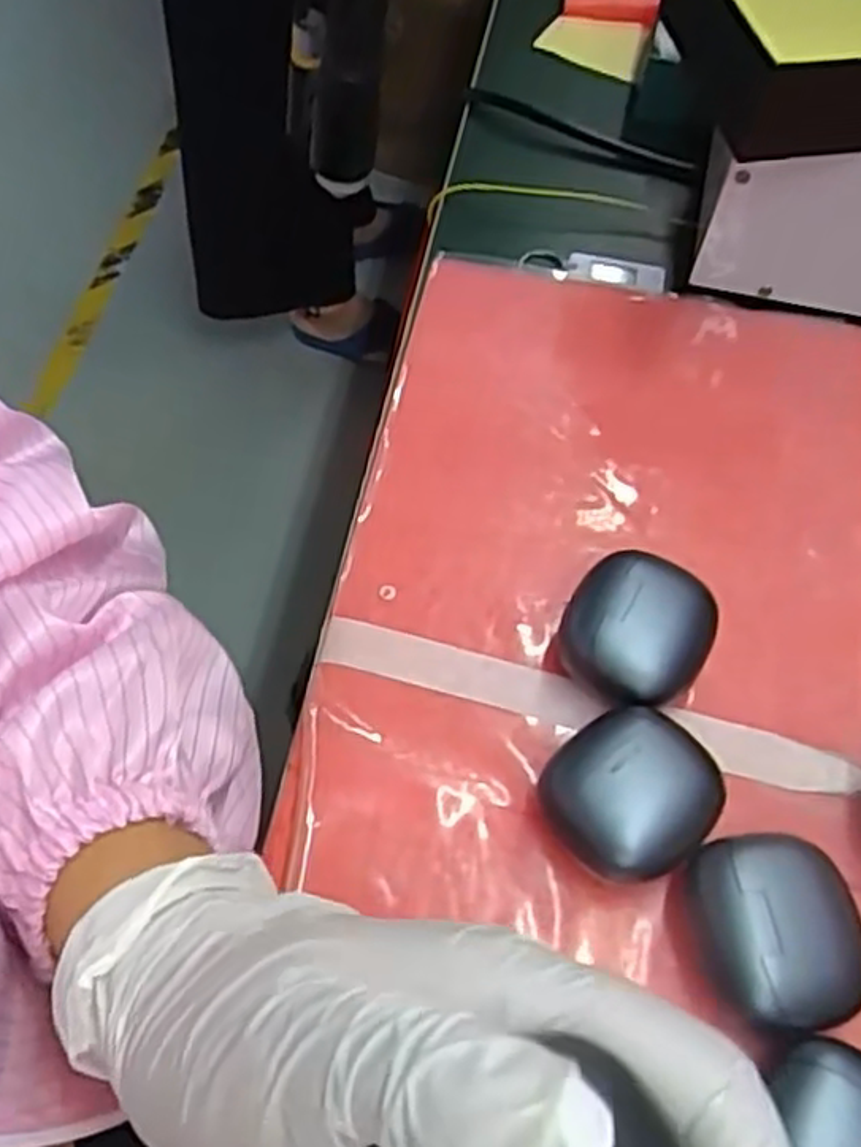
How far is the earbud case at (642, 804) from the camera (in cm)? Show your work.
Endpoints: (573, 735), (691, 853)
Physical span ≈ 5.5 cm
Apparent span = sqrt((691 - 573)^2 + (853 - 735)^2) = 167 px
Focal length ≈ 970 px
Depth = focal length * physical span / apparent span = 970 * 5.5 / 167 = 31.9 cm
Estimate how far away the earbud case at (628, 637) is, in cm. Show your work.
Endpoints: (673, 563), (605, 699)
Physical span ≈ 5.6 cm
Apparent span = sqrt((673 - 605)^2 + (699 - 563)^2) = 152 px
Depth = focal length * physical span / apparent span = 970 * 5.6 / 152 = 35.7 cm
